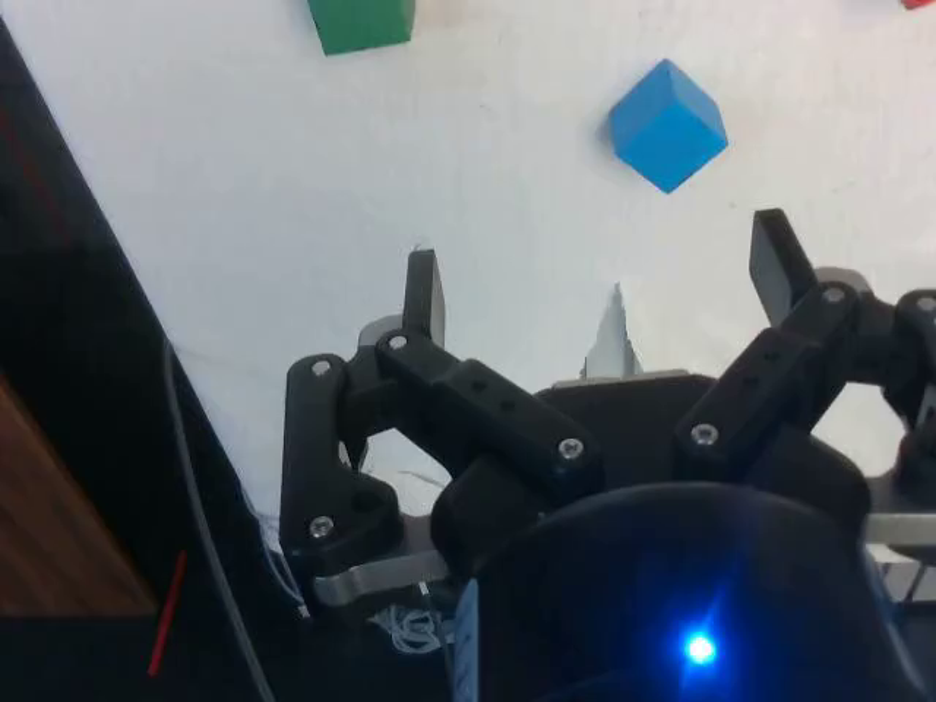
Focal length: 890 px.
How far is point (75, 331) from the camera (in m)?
1.68
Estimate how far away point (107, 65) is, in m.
0.56
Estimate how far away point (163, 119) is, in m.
0.59
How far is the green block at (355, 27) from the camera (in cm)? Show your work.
Physical size ≈ 5.3 cm
Endpoints: (316, 27), (413, 27)
Apparent size = 413 − 316 = 97 px
Depth = focal length × physical size ÷ apparent size = 890 × 5.3 ÷ 97 = 48.6 cm
